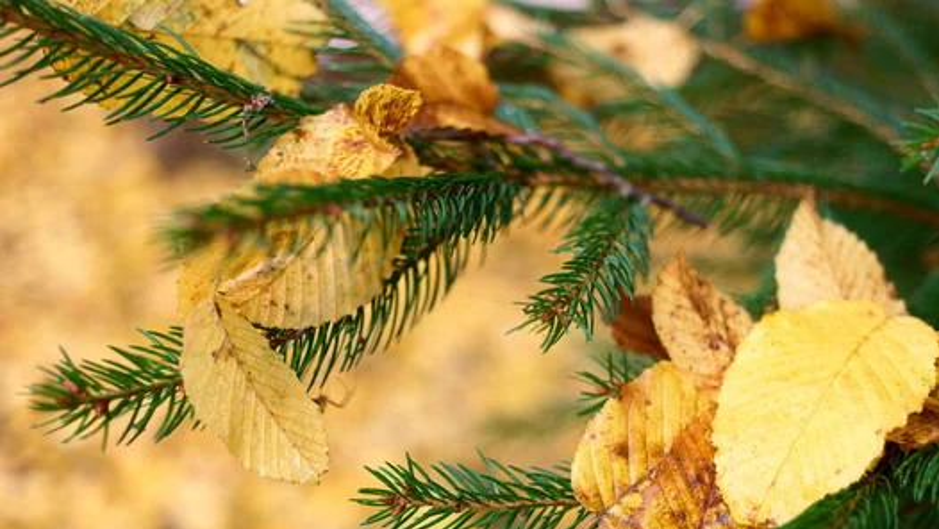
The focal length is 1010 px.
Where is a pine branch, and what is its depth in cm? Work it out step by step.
Position in the image: (352, 209)
Edge pixels: (163, 231), (520, 195)
Apparent span = sqrt((520 - 163)^2 + (231 - 195)^2) = 359 px
Physical span: about 8.4 cm
Distance = focal length * physical span / apparent span = 1010 * 8.4 / 359 = 23.6 cm
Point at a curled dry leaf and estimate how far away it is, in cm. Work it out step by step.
Position in the image: (315, 249)
Edge pixels: (250, 319), (406, 90)
Apparent span = sqrt((406 - 250)^2 + (319 - 90)^2) = 277 px
Physical span: about 7.0 cm
Distance = focal length * physical span / apparent span = 1010 * 7.0 / 277 = 25.5 cm
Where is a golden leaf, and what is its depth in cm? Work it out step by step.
Position in the image: (816, 403)
Edge pixels: (723, 495), (909, 317)
Apparent span = sqrt((909 - 723)^2 + (495 - 317)^2) = 257 px
Physical span: about 6.2 cm
Distance = focal length * physical span / apparent span = 1010 * 6.2 / 257 = 24.4 cm
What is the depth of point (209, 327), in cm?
24.4
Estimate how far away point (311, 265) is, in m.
0.251
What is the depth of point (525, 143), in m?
0.320
